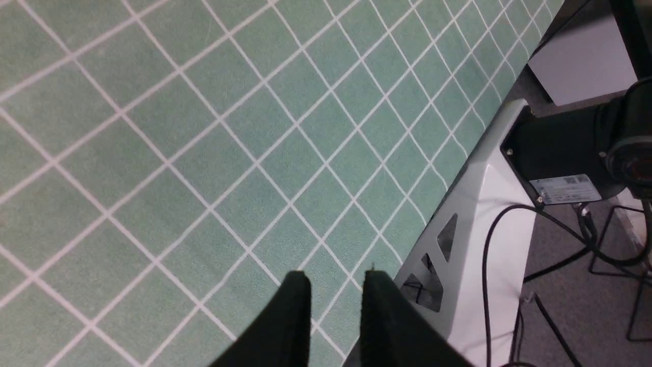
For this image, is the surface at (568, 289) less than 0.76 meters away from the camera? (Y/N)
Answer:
N.
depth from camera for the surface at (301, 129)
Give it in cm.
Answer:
Around 34.4 centimeters.
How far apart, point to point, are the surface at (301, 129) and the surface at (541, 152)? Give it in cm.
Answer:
27.3 centimeters or so.
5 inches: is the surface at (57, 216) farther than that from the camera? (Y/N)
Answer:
Y.
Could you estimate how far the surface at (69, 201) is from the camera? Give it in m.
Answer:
Approximately 0.246 meters.
